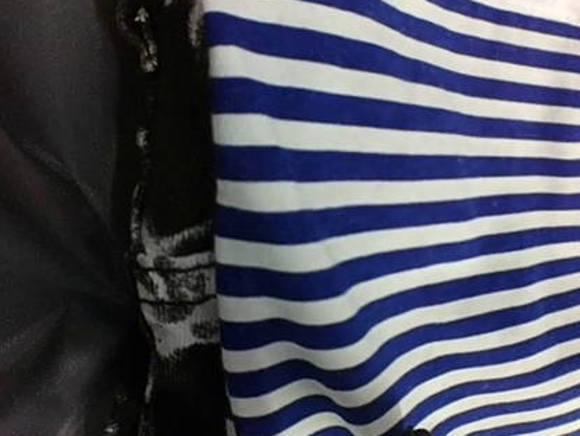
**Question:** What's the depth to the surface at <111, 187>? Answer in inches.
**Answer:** 3.6in

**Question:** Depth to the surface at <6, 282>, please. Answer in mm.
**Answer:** 82mm

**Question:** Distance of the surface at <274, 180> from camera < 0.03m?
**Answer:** no

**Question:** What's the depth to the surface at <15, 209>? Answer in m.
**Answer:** 0.084m

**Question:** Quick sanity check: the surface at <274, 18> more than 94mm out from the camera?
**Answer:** no

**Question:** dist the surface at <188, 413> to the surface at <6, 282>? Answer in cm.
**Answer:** 4.5cm

